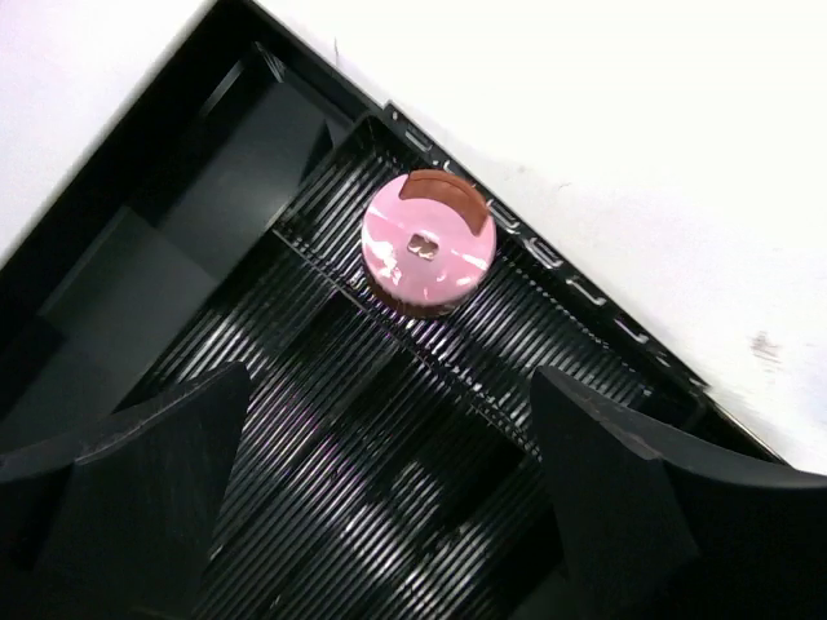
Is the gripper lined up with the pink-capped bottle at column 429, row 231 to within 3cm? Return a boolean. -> true
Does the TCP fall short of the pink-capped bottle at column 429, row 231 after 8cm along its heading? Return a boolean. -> false
